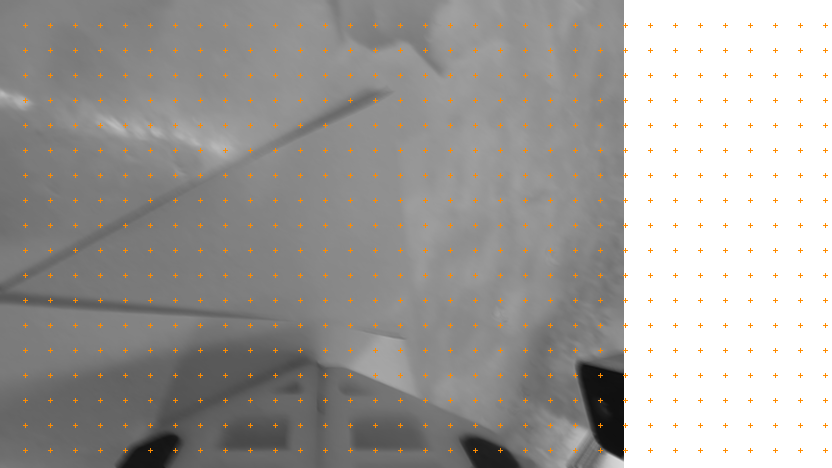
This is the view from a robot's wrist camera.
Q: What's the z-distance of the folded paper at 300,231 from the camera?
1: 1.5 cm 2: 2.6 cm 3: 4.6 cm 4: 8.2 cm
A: 4: 8.2 cm
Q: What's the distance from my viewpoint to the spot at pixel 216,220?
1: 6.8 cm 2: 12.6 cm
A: 1: 6.8 cm
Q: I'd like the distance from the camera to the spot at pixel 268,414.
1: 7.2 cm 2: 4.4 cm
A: 1: 7.2 cm
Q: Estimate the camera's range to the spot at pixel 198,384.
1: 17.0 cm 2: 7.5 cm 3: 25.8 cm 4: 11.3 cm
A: 2: 7.5 cm
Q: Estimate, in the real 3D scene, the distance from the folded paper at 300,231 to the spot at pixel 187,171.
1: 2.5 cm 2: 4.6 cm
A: 1: 2.5 cm
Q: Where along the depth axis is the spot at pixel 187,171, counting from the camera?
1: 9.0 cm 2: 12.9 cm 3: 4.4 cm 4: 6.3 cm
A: 4: 6.3 cm
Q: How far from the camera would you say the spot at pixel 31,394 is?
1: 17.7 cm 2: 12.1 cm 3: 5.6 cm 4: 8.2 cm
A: 3: 5.6 cm
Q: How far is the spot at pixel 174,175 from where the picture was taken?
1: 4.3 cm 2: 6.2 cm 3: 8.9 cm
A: 2: 6.2 cm
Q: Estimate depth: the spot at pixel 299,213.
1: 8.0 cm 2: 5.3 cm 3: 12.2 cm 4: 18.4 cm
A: 1: 8.0 cm
